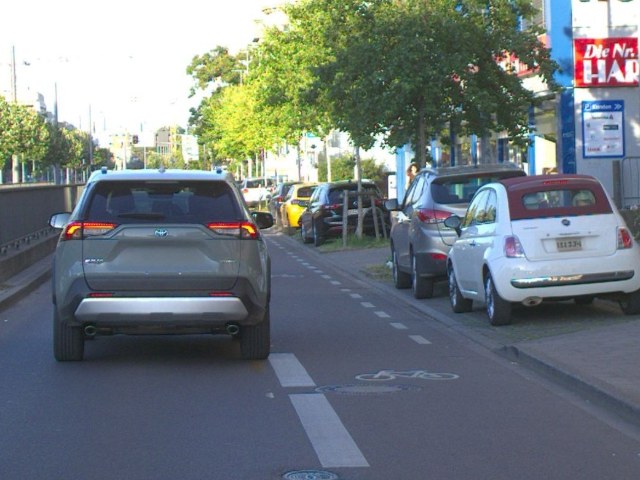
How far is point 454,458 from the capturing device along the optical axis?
38.1 ft

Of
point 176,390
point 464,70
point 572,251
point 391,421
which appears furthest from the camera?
point 464,70

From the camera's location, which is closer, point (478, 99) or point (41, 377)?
point (41, 377)

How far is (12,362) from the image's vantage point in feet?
58.6

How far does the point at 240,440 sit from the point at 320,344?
7.53m

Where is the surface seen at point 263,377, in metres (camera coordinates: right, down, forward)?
(-0.44, 1.07, 16.47)

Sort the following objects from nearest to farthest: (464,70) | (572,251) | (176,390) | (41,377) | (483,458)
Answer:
1. (483,458)
2. (176,390)
3. (41,377)
4. (572,251)
5. (464,70)

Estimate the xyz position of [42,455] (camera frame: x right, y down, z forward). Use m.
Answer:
(-1.55, 1.20, 11.83)

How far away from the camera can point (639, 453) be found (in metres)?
11.8

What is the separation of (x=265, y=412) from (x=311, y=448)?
1.97m

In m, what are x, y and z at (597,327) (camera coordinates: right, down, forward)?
(2.69, 0.84, 20.41)

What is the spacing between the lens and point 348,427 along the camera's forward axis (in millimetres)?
13185

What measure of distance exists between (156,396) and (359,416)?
1929mm

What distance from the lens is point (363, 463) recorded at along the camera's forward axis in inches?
451

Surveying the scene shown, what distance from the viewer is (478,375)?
16477 millimetres

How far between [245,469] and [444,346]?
26.9 ft

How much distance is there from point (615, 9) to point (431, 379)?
28.9 meters

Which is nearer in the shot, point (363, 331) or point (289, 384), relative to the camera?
point (289, 384)

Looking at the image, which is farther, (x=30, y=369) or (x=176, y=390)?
(x=30, y=369)

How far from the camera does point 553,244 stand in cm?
2131

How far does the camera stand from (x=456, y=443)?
12258 millimetres

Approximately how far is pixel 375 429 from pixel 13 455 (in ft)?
7.65

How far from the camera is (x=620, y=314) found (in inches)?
858
